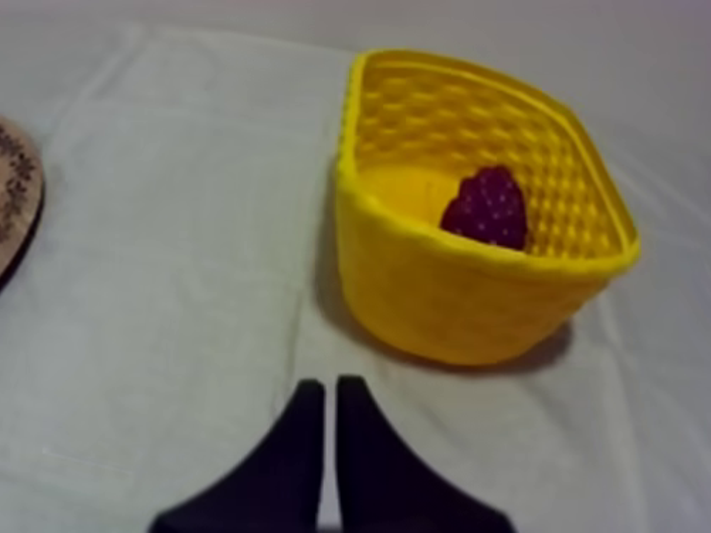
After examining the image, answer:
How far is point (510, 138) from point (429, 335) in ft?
0.68

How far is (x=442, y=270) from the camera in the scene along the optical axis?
262mm

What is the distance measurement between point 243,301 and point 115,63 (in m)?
0.34

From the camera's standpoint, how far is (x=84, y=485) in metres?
0.23

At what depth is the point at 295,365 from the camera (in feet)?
1.03

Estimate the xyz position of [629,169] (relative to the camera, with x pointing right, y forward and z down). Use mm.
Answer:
(314, 572, -112)

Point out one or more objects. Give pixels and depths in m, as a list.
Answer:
- grapes (487, 207): 0.376 m

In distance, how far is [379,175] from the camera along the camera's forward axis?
0.45 meters

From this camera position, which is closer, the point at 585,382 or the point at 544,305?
the point at 544,305

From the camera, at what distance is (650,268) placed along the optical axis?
45.2cm

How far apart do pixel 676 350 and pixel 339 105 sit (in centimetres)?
37.7

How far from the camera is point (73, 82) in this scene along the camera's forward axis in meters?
0.47

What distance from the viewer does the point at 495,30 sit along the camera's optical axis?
596 millimetres

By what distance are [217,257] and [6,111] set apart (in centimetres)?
27.7

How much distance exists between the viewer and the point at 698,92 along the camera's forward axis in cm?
62.3

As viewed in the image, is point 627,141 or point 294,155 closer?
point 294,155

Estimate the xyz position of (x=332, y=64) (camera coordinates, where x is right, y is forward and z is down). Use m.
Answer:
(-0.025, 0.581, -0.223)

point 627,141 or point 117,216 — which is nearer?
point 117,216
